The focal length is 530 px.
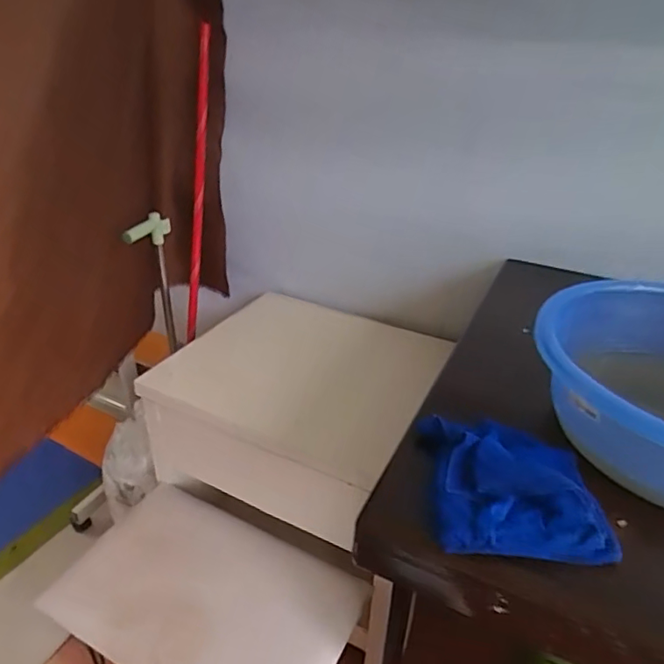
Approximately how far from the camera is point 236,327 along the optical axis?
119.3 centimetres

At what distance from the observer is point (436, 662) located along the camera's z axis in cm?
88.4

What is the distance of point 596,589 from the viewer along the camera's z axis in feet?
1.40

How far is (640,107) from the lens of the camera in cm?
99.6

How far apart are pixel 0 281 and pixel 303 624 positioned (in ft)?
2.38

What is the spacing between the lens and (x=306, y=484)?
2.964 feet

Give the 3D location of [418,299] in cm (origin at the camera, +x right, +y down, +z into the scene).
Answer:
(19.3, -7.3, 119.3)

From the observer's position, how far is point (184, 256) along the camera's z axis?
4.423ft

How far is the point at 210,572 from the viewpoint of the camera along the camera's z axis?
0.93 m

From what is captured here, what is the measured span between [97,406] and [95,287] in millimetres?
824

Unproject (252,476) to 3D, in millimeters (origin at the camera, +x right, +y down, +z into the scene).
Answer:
(-145, 264, 974)

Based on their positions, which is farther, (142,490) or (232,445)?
(142,490)

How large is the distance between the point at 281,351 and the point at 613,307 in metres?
0.63

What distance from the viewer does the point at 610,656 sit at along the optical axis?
1.350 ft

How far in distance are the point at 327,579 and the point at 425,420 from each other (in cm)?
49.6

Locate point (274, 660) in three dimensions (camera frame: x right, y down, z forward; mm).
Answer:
(-87, 499, 812)

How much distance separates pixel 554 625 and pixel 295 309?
933 mm

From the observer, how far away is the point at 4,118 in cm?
85.9

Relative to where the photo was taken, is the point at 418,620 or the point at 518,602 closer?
the point at 518,602

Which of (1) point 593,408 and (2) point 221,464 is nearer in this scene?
(1) point 593,408

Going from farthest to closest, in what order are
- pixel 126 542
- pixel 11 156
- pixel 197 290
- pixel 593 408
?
pixel 197 290, pixel 126 542, pixel 11 156, pixel 593 408

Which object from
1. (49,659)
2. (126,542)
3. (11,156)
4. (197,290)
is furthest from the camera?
(197,290)

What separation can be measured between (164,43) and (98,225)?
391mm
